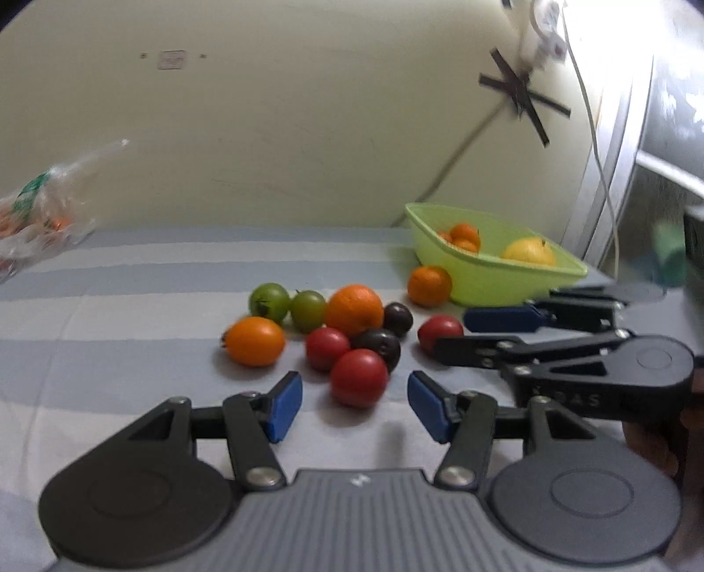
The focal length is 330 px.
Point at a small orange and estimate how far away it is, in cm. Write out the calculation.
Location: (429, 283)
Opposite edges: (407, 287), (452, 287)
Span in the image = 452 - 407 = 45 px
Real span ≈ 3.8 cm
Distance from the camera = focal length × real span / span in the image = 330 × 3.8 / 45 = 27.9 cm
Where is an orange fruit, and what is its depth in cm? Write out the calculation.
Location: (355, 308)
Opposite edges: (324, 318), (381, 301)
Span in the image = √((381 - 324)² + (318 - 301)²) = 59 px
Real span ≈ 3.7 cm
Distance from the camera = focal length × real span / span in the image = 330 × 3.7 / 59 = 20.7 cm
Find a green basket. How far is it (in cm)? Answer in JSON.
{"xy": [485, 279], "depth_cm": 25.9}
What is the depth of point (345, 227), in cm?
44.1
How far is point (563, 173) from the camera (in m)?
0.530
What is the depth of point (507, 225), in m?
0.403
